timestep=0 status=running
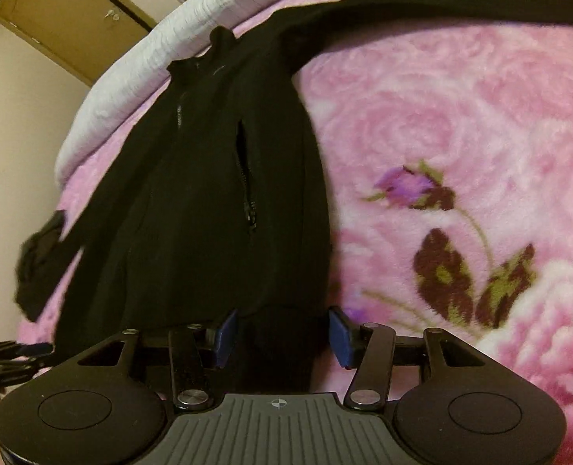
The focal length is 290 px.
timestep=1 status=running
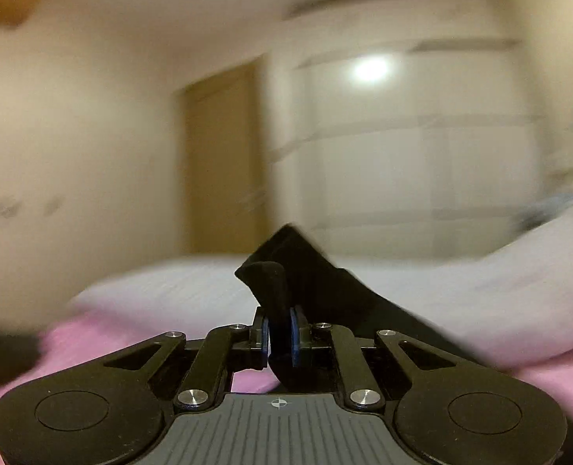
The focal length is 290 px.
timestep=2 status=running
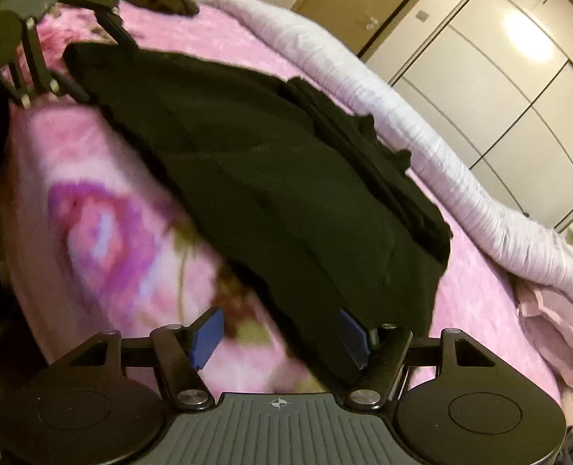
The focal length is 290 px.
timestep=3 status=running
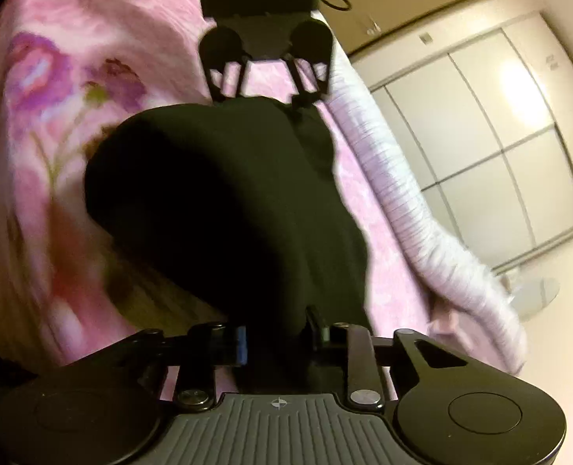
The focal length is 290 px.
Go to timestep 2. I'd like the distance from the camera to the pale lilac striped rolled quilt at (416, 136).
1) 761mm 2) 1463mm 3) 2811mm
1

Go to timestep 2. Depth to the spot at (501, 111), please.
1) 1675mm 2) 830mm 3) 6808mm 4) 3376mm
1

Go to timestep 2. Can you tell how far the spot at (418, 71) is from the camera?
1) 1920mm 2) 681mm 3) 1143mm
1

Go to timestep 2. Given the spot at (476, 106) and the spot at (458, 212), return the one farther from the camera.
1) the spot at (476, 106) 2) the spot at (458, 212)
1

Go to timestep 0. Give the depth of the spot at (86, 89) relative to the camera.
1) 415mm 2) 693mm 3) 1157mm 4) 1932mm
4

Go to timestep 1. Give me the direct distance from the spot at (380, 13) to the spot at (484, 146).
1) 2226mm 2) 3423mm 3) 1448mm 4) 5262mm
3

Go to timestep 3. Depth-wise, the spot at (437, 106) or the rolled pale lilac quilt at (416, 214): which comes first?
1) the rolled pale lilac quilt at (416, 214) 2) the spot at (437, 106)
1

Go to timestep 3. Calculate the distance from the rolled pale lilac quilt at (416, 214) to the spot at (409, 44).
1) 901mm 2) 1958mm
2

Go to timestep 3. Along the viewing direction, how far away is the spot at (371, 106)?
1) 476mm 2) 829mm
2

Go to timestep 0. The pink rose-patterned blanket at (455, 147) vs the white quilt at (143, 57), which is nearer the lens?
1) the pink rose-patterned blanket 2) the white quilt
1

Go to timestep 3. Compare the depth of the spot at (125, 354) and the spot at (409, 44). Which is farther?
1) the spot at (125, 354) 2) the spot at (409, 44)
2

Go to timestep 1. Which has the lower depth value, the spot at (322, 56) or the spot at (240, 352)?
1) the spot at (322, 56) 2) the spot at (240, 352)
2

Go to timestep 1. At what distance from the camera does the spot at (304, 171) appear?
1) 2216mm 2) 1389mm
1

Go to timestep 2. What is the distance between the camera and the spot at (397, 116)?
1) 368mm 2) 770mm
2

